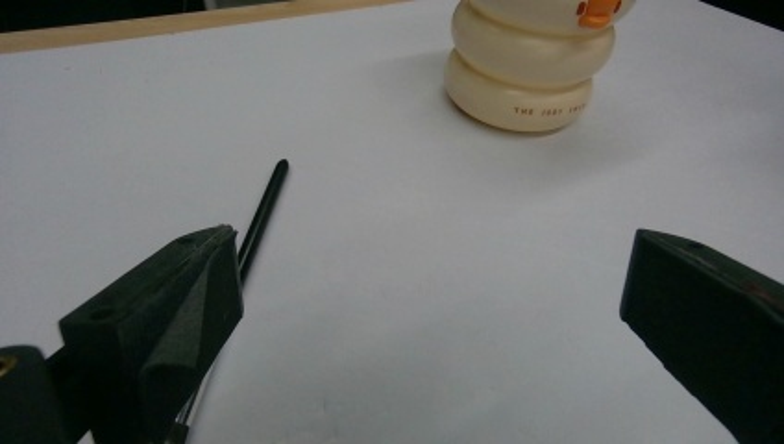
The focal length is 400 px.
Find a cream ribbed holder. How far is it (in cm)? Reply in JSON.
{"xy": [531, 50], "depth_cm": 22.4}
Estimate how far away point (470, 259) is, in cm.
19.5
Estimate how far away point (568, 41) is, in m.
0.221
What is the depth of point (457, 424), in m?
0.144
